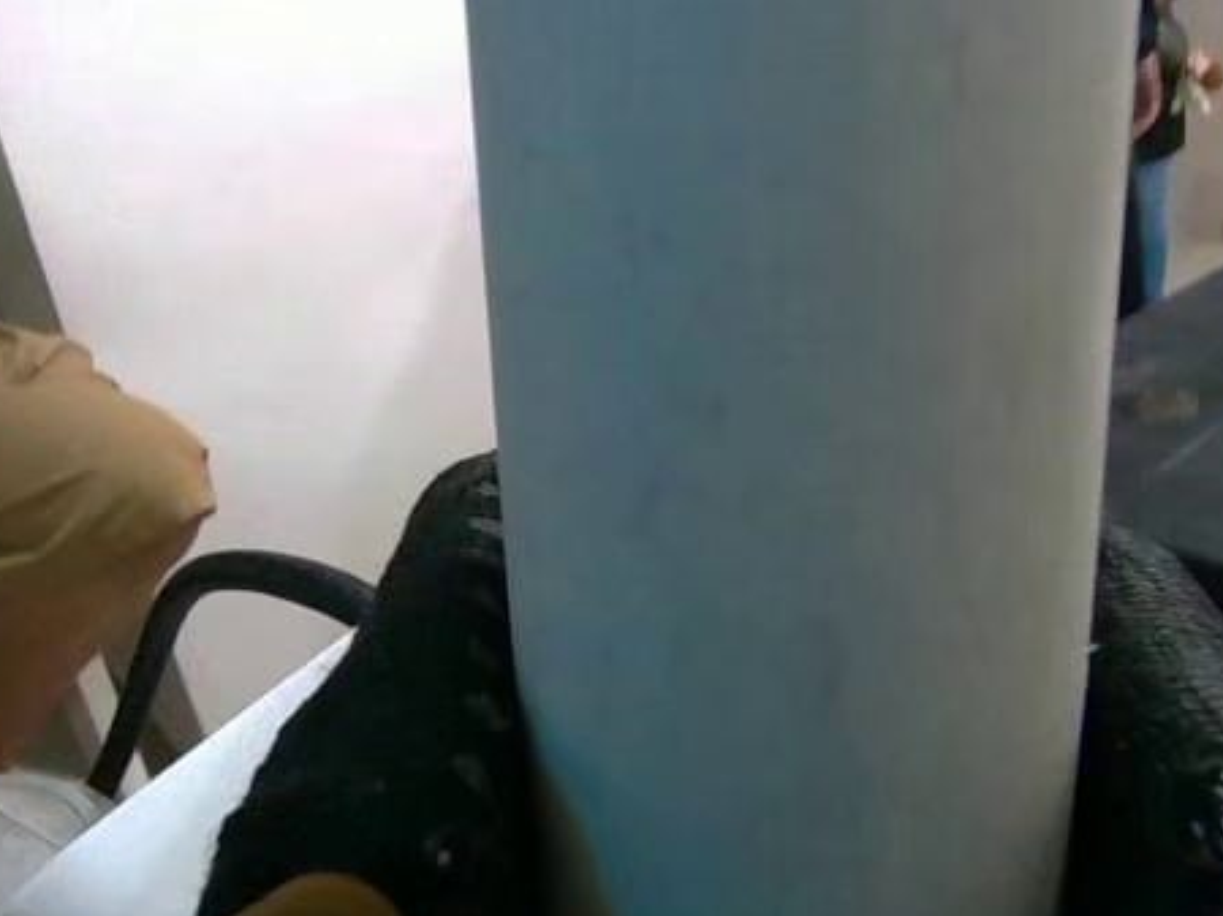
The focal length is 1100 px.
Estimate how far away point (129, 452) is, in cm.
93.1
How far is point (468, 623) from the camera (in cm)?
6.7
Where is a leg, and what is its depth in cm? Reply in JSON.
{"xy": [805, 400], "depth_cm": 5.3}
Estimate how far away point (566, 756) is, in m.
0.062
